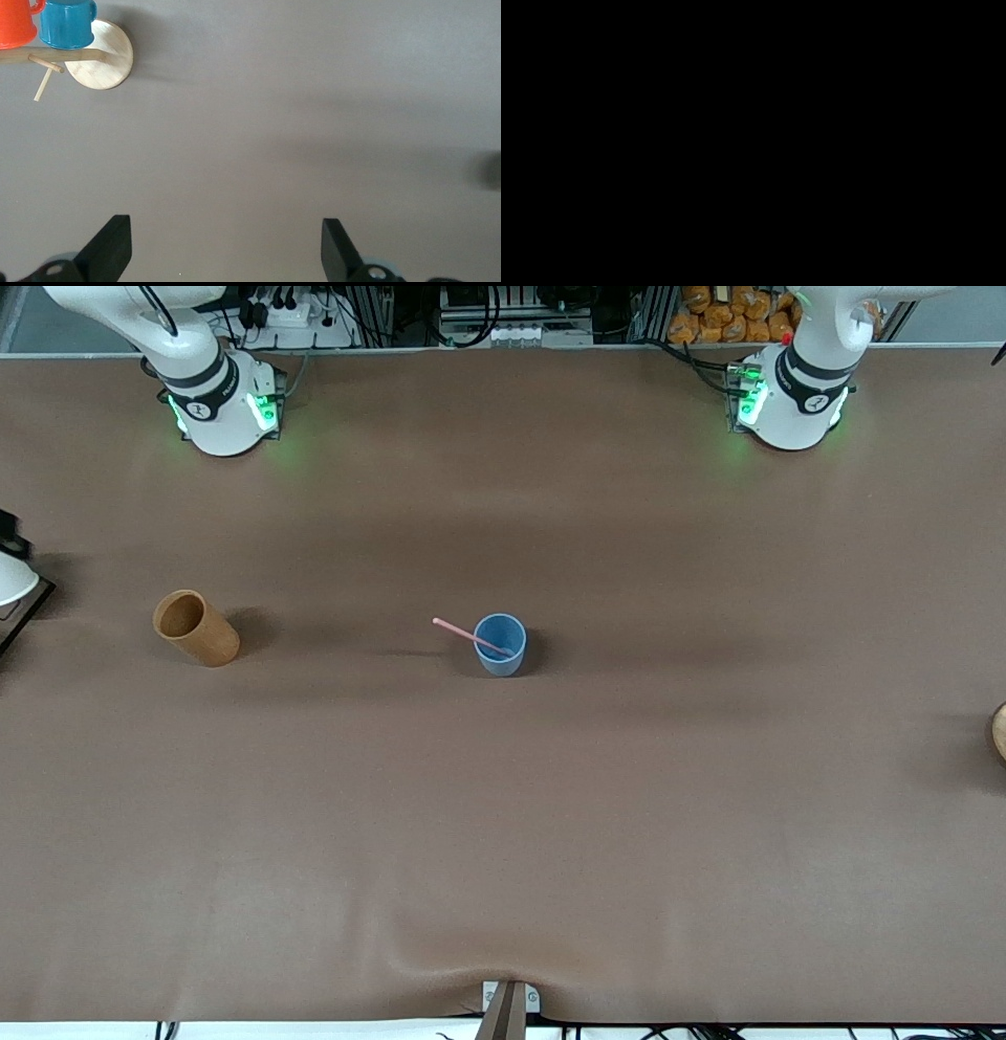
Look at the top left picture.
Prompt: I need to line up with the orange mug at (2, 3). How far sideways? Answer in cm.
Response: 23.7 left

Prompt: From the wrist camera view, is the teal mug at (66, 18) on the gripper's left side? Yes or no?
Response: yes

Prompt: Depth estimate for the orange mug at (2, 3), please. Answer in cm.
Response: 32.4

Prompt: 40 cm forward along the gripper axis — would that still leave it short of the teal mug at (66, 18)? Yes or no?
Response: no

